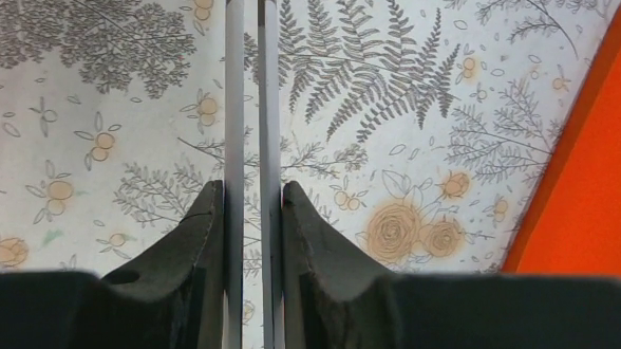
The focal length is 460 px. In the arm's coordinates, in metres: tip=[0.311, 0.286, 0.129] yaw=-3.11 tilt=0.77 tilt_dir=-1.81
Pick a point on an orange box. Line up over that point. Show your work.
Orange box: at (613, 218)
Spot straight below the gripper: (205, 137)
Offset right in the image ≈ 0.322 m
Offset up in the image ≈ -0.080 m
Image right, in the arm's axes = (cos(yaw), sin(yaw)) = (cos(-3.11), sin(-3.11)) = (-1.000, -0.032)
Image up, in the arm's axes = (-sin(yaw), cos(yaw)) = (0.032, -1.000)
Move = offset right * image right + offset up * image up = 0.322 * (-1.000, -0.032) + (-0.080) * (0.032, -1.000) = (-0.325, 0.070) m
Goal = tip + move = (0.311, 0.286) + (-0.325, 0.070) = (-0.014, 0.356) m
Length of the move = sqrt((-0.325)^2 + 0.070^2) = 0.332 m
Lined up before the move (within 0.02 m)? 0.332 >= 0.02, so no
